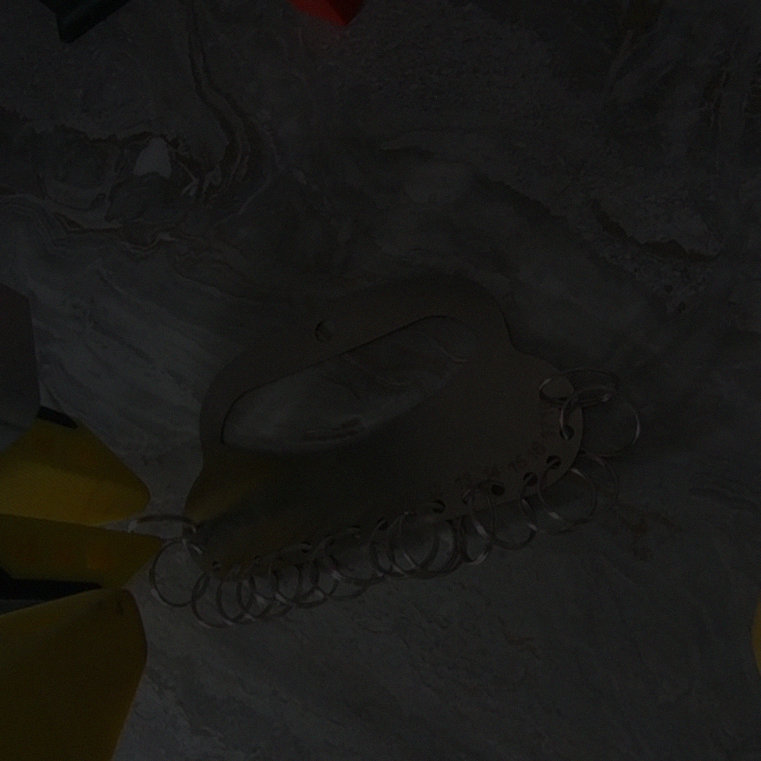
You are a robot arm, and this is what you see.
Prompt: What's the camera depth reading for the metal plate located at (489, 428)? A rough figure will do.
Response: 0.19 metres

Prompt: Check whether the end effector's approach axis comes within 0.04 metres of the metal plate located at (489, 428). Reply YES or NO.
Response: YES

